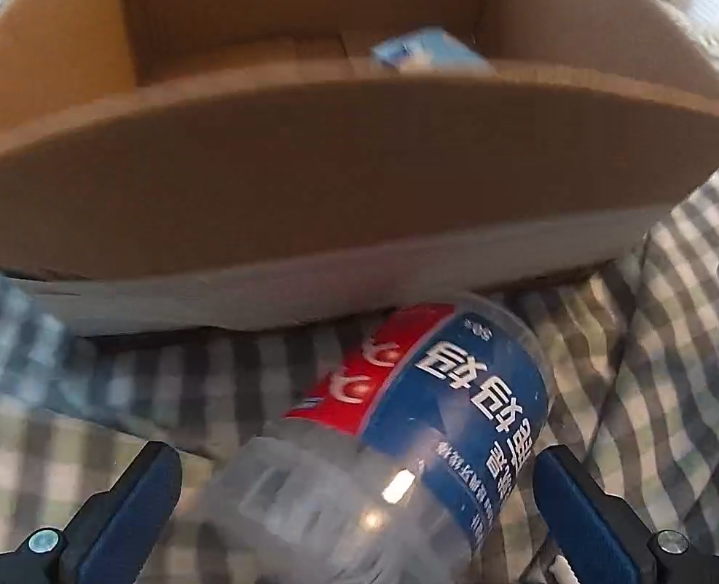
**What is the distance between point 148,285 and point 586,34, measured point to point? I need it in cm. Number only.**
19.3

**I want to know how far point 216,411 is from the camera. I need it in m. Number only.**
0.133

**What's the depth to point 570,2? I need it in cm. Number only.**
15.5

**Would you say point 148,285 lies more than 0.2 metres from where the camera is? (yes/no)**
No

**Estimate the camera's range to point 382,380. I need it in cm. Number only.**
9.8

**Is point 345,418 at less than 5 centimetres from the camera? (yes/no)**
No

